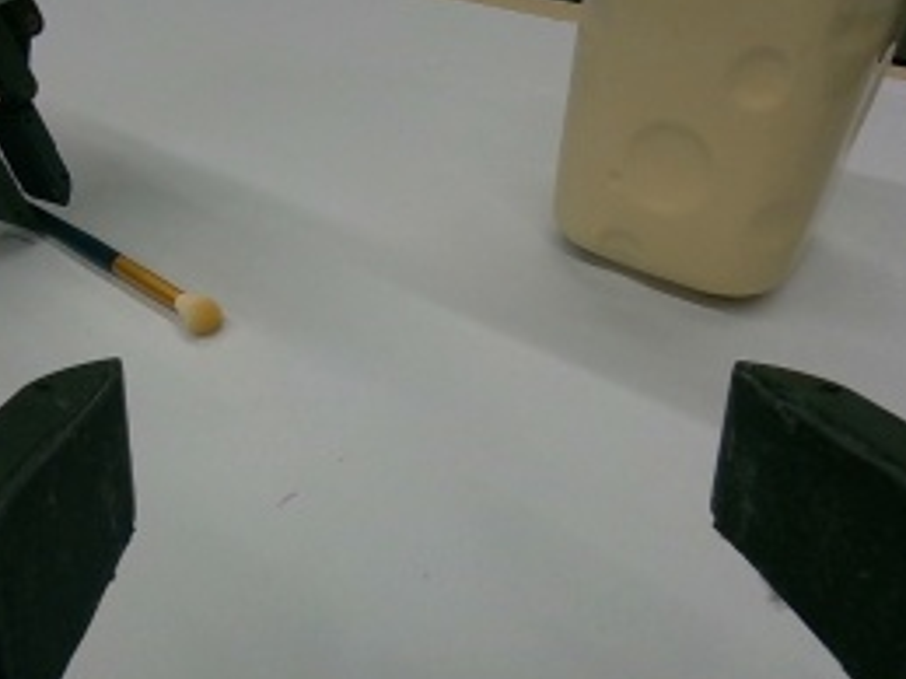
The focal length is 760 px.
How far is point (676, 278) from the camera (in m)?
0.251
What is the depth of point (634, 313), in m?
0.252
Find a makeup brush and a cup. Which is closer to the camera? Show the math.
Makeup brush: at (194, 309), depth ≈ 24.6 cm
Cup: at (739, 26), depth ≈ 19.8 cm
Comparison: 19.8 < 24.6
Closer to the camera: cup
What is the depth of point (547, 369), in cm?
23.3
